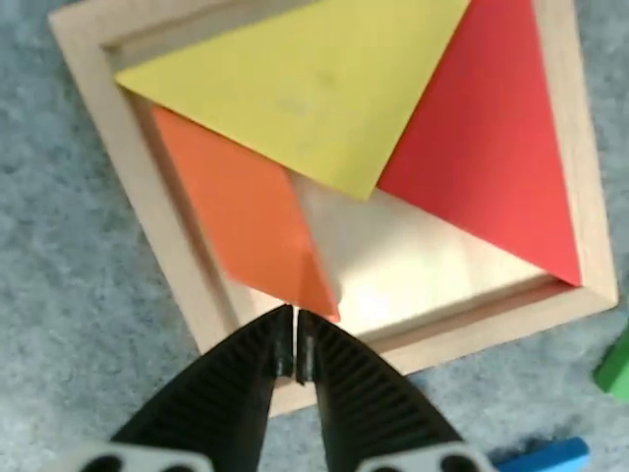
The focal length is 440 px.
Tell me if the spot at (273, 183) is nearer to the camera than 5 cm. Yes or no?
No.

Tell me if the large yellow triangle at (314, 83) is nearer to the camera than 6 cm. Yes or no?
No.

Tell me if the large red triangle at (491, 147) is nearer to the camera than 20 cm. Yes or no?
Yes.

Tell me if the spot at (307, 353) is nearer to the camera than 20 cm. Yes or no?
Yes.

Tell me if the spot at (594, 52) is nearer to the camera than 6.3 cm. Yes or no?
No.

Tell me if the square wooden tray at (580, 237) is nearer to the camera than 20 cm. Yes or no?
Yes.

